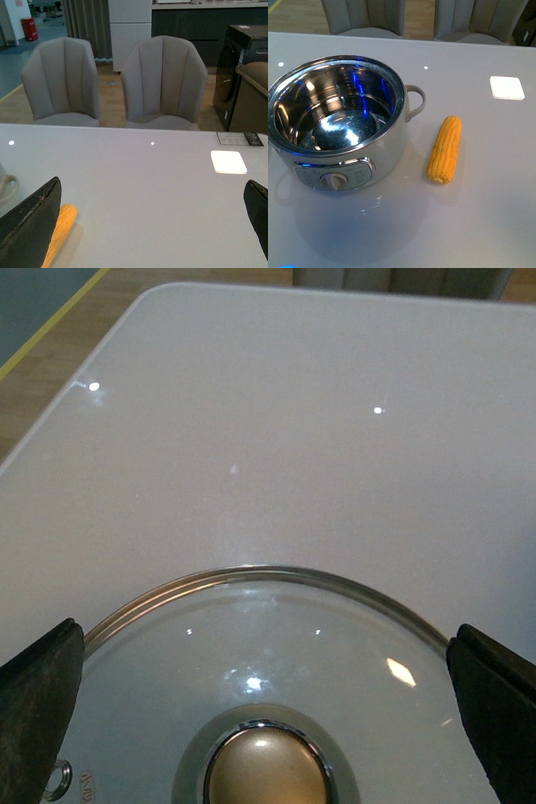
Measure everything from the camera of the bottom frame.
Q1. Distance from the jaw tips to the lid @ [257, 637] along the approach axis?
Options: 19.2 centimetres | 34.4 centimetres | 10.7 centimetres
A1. 10.7 centimetres

